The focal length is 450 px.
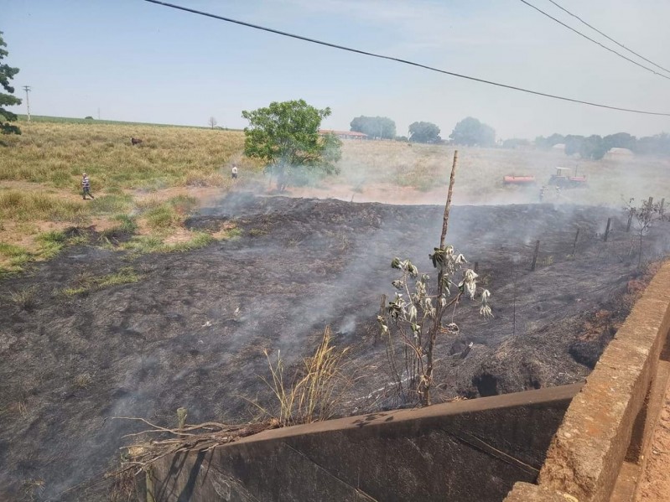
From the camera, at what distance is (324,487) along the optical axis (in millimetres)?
3410

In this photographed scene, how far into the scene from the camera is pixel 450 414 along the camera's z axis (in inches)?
110

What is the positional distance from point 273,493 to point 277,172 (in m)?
22.2

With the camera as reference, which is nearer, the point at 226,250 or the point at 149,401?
the point at 149,401

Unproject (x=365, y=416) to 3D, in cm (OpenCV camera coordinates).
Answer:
(23, 124, 336)

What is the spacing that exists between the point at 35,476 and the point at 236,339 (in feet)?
12.9

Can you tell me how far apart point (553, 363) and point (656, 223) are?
61.1 feet

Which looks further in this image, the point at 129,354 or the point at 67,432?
the point at 129,354

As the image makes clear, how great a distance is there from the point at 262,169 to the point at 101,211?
444 inches

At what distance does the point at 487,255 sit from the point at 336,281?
5667 millimetres

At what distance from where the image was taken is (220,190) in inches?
901

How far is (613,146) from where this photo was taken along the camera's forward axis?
67611 mm

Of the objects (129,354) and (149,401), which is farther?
(129,354)

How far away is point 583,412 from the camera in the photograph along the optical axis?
1.99 meters

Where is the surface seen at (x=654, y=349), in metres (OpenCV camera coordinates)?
(1.91, 0.58, 2.67)

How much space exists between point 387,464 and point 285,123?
21.3m

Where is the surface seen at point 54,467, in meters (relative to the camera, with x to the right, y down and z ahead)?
(-3.71, 2.85, 5.91)

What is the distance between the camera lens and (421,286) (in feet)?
11.0

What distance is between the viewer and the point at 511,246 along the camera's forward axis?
1634 cm

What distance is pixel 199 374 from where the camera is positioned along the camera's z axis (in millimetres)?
7853

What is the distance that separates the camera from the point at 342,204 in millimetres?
18953

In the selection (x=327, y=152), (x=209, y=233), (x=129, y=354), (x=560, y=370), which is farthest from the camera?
(x=327, y=152)

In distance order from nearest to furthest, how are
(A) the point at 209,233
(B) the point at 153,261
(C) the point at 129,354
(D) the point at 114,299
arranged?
(C) the point at 129,354 → (D) the point at 114,299 → (B) the point at 153,261 → (A) the point at 209,233
